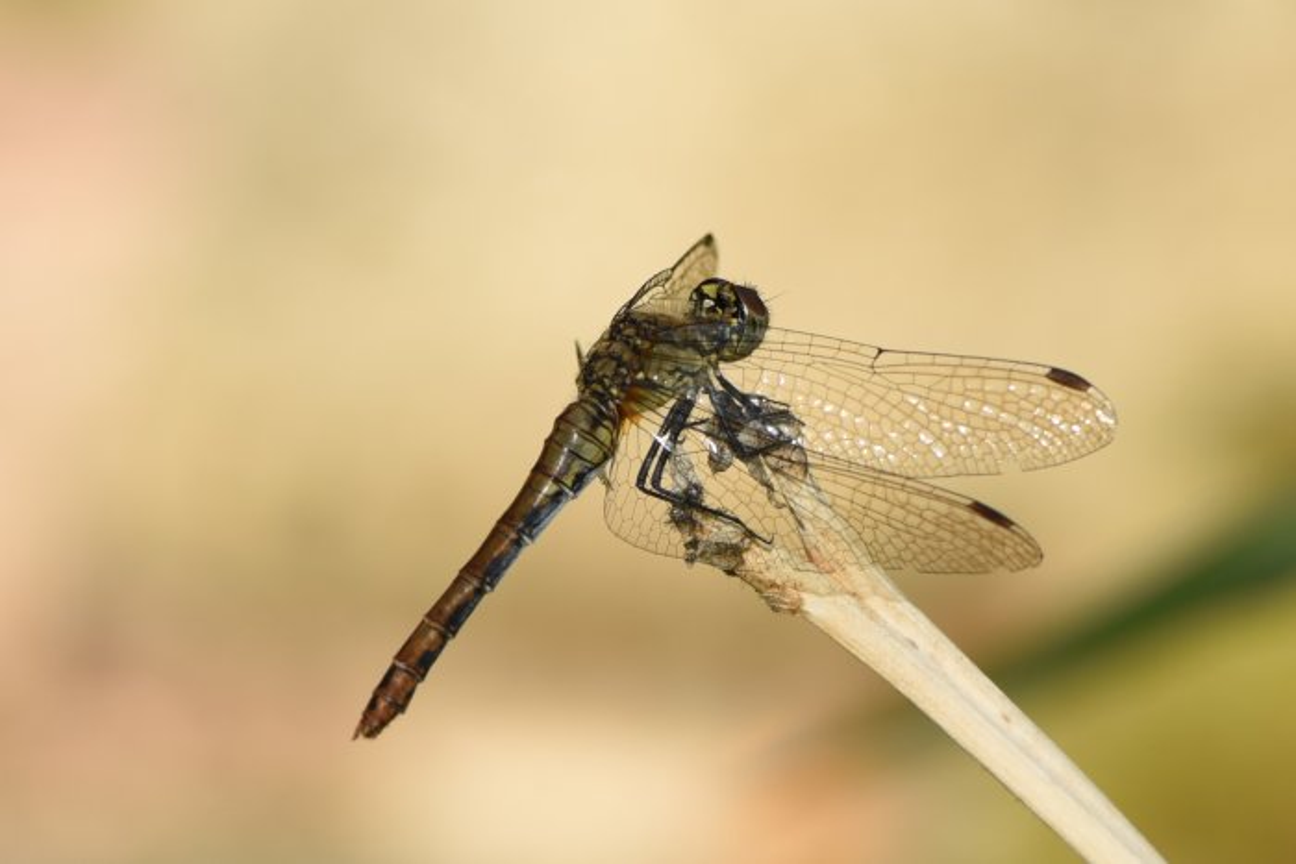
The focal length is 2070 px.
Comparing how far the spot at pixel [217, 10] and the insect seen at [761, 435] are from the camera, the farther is the spot at pixel [217, 10].
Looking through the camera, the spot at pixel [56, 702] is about thirteen centimetres away.
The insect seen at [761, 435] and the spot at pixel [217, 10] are six centimetres apart.
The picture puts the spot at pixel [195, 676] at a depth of thirteen centimetres.
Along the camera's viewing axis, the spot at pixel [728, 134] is fourteen centimetres out.
